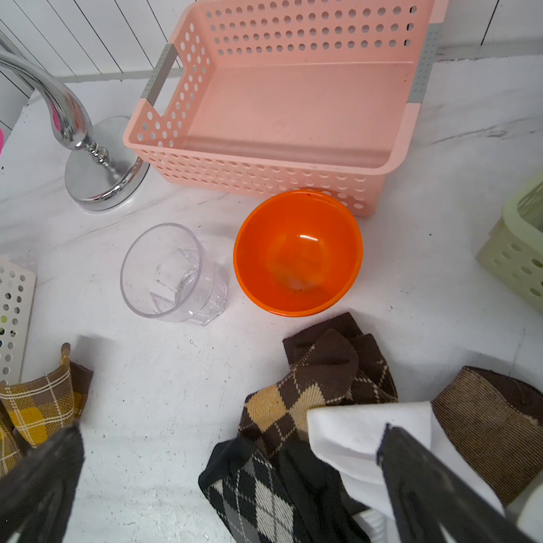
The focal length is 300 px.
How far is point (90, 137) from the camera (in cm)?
41.5
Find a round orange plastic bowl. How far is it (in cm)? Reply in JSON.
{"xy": [298, 250], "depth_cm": 30.7}
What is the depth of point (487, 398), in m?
0.219
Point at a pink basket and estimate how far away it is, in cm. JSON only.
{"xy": [295, 106], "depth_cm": 38.6}
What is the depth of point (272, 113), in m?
0.396
